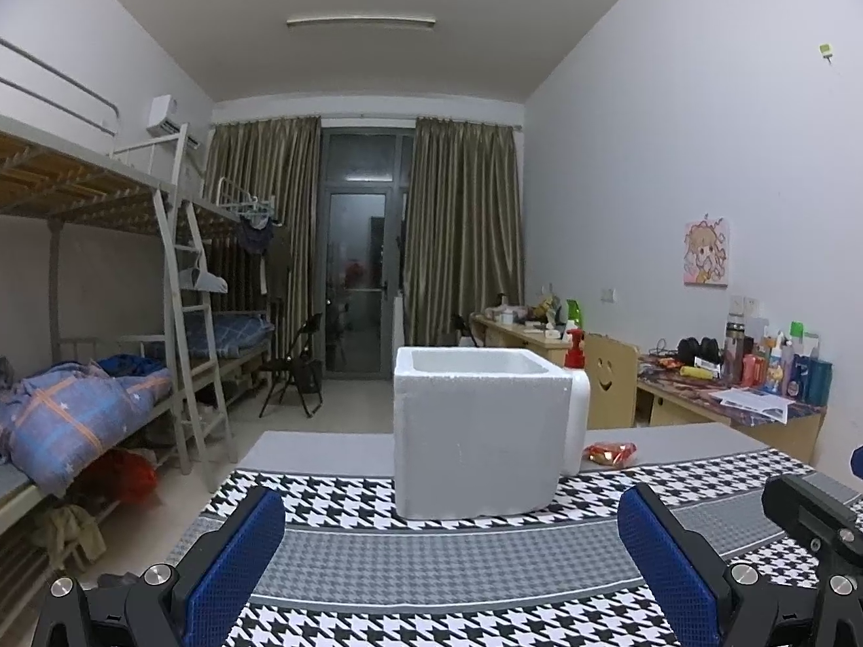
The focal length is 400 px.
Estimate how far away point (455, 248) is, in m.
3.92
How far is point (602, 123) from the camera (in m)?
2.28
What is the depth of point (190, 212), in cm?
173.7
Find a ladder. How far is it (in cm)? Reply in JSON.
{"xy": [172, 353], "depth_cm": 168.2}
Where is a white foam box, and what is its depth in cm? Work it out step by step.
Position in the image: (477, 418)
Opposite edges: (394, 432), (564, 434)
Apparent span = sqrt((564 - 394)**2 + (434 - 432)**2) = 170 px
Actual span ~ 17.6 cm
Distance = focal length * actual span / apparent span = 400 * 17.6 / 170 = 41.4 cm
